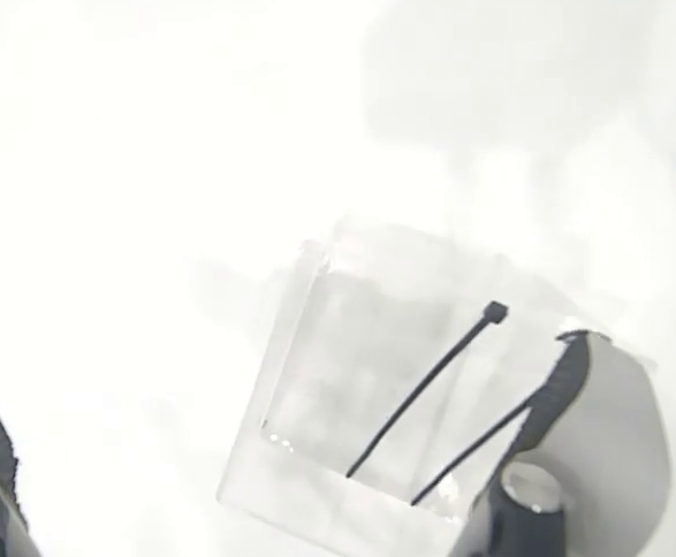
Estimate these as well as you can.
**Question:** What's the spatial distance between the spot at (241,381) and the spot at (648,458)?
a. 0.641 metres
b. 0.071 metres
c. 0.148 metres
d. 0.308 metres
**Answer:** c. 0.148 metres

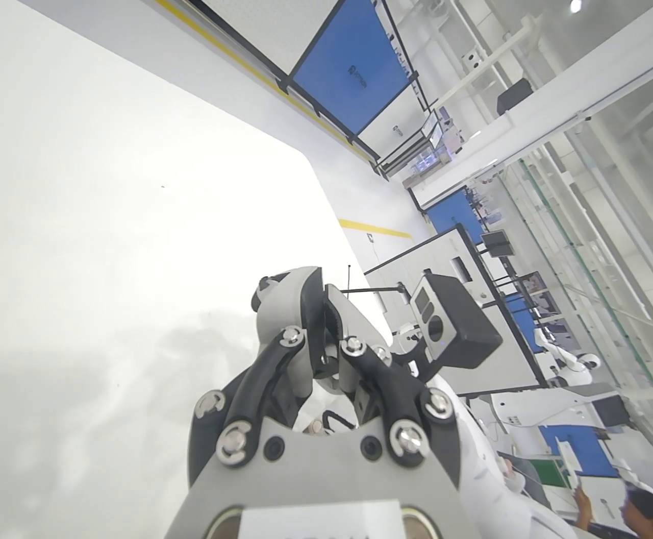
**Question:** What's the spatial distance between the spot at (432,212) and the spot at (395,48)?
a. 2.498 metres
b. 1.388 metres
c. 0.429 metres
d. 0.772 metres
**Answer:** a. 2.498 metres

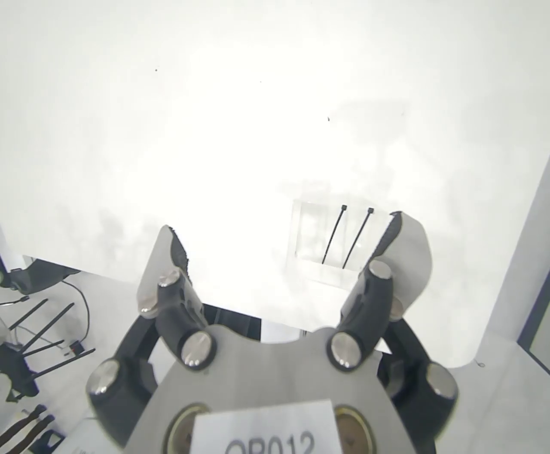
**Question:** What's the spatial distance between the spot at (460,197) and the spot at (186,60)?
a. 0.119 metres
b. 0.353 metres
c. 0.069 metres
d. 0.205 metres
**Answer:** b. 0.353 metres

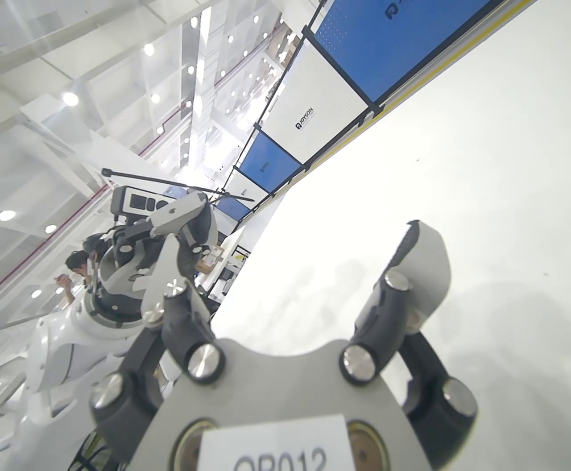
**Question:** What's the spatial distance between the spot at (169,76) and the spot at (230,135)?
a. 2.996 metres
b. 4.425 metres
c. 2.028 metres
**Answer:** c. 2.028 metres

